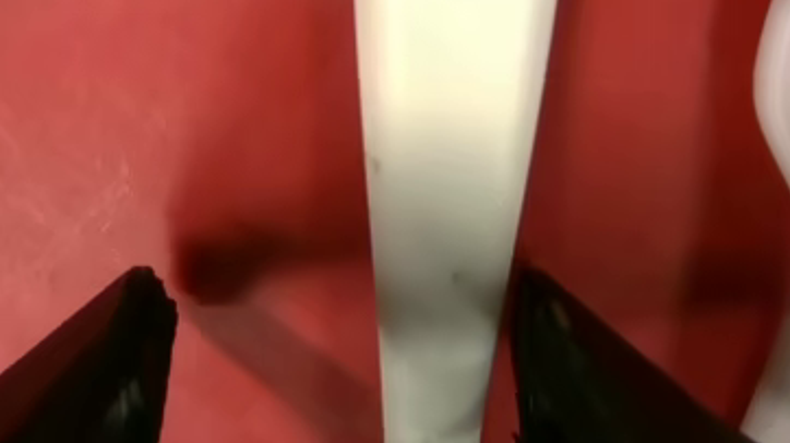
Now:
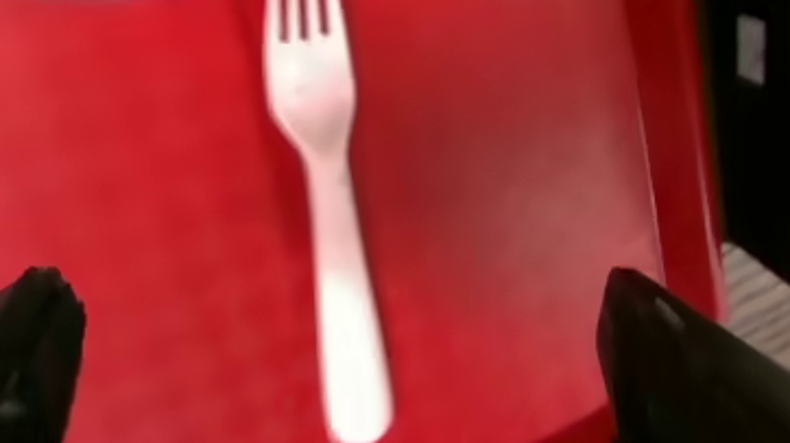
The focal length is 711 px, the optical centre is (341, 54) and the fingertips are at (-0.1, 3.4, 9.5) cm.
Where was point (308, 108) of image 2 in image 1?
out of view
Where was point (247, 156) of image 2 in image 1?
[658, 184]
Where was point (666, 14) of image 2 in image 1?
out of view
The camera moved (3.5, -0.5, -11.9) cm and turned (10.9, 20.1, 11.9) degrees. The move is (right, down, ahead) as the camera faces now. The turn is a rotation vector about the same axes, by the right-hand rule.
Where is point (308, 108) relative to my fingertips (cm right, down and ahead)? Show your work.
Same point in image 1: out of view, so can't triangulate
Depth by eye ≈ 20.4 cm
Right of the camera = (x - centre x) * depth / focal length = (308 - 341) * 20.4 / 711 = -0.9 cm
Down from the camera = (y - centre y) * depth / focal length = (108 - 54) * 20.4 / 711 = 1.5 cm
Offset = (right, down, depth) - fingertips = (-0.9, 1.5, 20.4) - (-0.1, 3.4, 9.5) = (-0.8, -1.9, 10.9) cm
Is that point where the fingertips would close? no
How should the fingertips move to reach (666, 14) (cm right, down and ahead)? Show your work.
Same point in image 1: out of view, so can't triangulate
Depth by eye ≈ 23.1 cm
Right of the camera = (x - centre x) * depth / focal length = (666 - 341) * 23.1 / 711 = 10.6 cm
Down from the camera = (y - centre y) * depth / focal length = (14 - 54) * 23.1 / 711 = -1.3 cm
Offset = (right, down, depth) - fingertips = (10.6, -1.3, 23.1) - (-0.1, 3.4, 9.5) = (10.7, -4.7, 13.6) cm
Is that point where the fingertips would close? no
